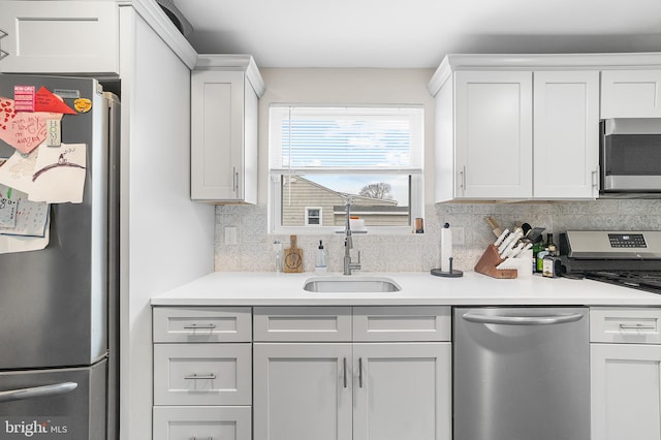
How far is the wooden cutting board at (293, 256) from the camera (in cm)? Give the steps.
Edge pixels: (293, 234), (293, 272)
True span ~ 25.0 cm
Span in pixels = 272 - 234 = 38 px
Focal length ~ 350 px
Distance from the camera = focal length * true span / span in pixels = 350 * 25.0 / 38 = 230.3 cm
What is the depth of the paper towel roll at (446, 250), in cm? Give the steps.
Edge pixels: (446, 223), (446, 272)
True span ~ 30.4 cm
Span in pixels = 272 - 223 = 49 px
Distance from the camera = focal length * true span / span in pixels = 350 * 30.4 / 49 = 217.1 cm
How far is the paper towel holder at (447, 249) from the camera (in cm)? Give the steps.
Edge pixels: (445, 222), (460, 277)
True span ~ 35.0 cm
Span in pixels = sqrt((460 - 445)**2 + (277 - 222)**2) = 57 px
Distance from the camera = focal length * true span / span in pixels = 350 * 35.0 / 57 = 214.9 cm
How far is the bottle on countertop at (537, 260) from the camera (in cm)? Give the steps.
Edge pixels: (538, 241), (538, 273)
True span ~ 20.1 cm
Span in pixels = 273 - 241 = 32 px
Distance from the camera = focal length * true span / span in pixels = 350 * 20.1 / 32 = 219.8 cm
